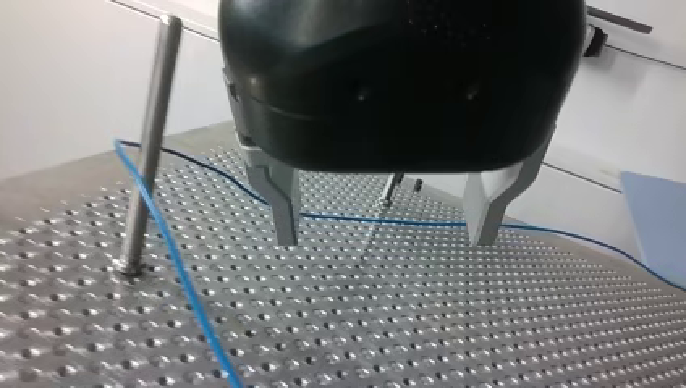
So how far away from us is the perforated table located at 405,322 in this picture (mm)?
Depth: 368 mm.
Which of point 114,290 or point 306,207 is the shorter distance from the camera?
That's point 114,290.
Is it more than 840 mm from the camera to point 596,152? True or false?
True.
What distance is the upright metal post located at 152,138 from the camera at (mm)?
Around 281 mm.
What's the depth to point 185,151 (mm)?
533 mm from the camera.
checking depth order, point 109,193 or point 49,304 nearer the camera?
Point 49,304 sits closer.
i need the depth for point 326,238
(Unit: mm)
Its depth is about 453 mm.
